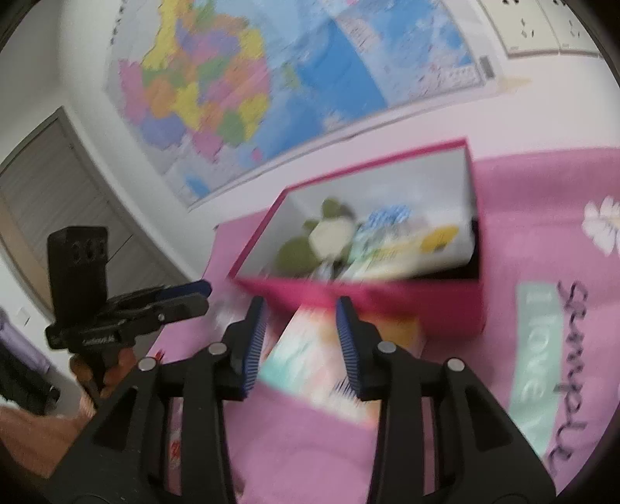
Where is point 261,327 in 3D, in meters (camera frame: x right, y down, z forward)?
(-0.018, 0.037, 0.104)

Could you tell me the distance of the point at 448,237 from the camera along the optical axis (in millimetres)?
184

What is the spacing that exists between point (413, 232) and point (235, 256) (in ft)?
1.43

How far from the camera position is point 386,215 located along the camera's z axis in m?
0.30

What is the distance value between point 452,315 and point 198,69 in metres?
0.52

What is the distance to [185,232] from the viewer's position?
1.03m

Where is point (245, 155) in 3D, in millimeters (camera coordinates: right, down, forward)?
(-114, -183, 457)

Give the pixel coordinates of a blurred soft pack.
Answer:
(310, 360)

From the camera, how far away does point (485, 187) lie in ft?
0.74

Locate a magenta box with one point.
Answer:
(387,302)

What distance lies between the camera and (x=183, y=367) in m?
0.07

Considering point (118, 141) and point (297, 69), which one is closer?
point (297, 69)

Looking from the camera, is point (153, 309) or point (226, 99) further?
point (226, 99)

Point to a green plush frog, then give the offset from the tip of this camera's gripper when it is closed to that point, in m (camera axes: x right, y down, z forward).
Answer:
[306,248], offset (0.005, -0.033, 0.187)

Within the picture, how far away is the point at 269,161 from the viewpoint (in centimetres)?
43.8

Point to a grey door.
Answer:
(58, 194)

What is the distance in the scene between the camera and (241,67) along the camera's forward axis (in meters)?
0.30

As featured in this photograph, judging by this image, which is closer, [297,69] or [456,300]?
[456,300]

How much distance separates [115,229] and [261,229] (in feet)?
4.53

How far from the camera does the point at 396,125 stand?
10.67 inches

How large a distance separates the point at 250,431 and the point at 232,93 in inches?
19.74
